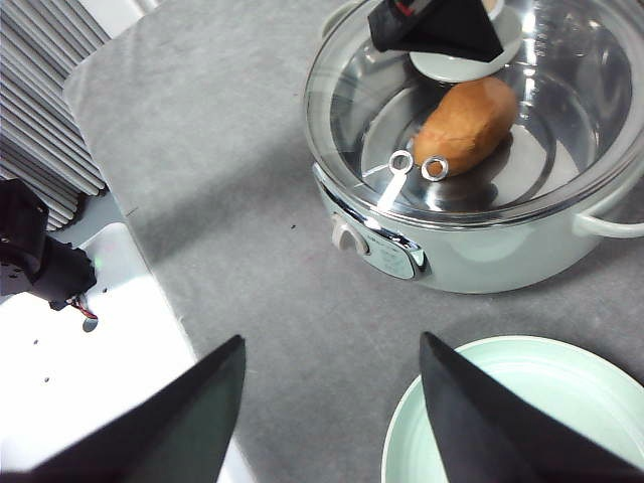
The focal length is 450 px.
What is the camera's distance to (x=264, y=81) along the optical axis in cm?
58.0

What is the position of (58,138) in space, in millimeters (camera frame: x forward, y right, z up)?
(1470, -874, 328)

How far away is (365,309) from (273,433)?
0.433ft

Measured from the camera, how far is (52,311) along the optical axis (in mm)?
515

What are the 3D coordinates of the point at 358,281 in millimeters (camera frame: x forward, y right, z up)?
(427, 26, -39)

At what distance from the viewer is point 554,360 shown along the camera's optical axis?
33.8cm

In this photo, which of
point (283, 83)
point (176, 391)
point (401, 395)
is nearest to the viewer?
point (176, 391)

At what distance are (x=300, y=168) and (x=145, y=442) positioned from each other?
1.456 feet

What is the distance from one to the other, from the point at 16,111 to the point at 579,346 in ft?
5.106

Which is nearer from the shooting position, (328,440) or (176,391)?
(176,391)

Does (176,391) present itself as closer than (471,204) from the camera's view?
Yes

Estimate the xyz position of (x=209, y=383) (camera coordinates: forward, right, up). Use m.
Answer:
(0.096, -0.025, -0.030)

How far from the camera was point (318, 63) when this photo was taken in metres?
0.367

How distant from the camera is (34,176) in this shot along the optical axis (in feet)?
4.970

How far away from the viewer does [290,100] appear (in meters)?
0.553

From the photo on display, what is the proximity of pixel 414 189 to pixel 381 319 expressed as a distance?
0.120 meters

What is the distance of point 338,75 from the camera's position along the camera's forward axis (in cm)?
37.7

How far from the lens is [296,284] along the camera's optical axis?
1.456ft

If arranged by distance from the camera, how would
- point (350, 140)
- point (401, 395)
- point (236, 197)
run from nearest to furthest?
point (401, 395)
point (350, 140)
point (236, 197)

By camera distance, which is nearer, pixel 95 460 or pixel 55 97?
pixel 95 460

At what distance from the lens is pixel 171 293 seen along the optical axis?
1.574ft

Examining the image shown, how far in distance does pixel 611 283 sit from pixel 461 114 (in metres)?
0.181

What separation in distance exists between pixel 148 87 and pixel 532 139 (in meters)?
0.510
